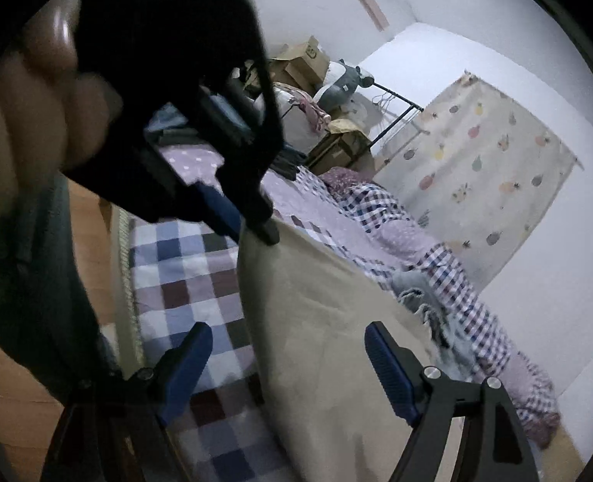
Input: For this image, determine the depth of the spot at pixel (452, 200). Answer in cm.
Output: 126.0 cm.
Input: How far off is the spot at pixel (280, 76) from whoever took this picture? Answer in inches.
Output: 51.2 in.
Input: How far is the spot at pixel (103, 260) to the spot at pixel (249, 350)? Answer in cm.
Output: 67.7 cm.
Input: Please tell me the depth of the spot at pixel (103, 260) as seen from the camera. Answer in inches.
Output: 21.8 in.
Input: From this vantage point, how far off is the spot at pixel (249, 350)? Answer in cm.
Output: 17.2 cm.
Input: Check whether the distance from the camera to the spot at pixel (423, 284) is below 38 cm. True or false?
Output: False.
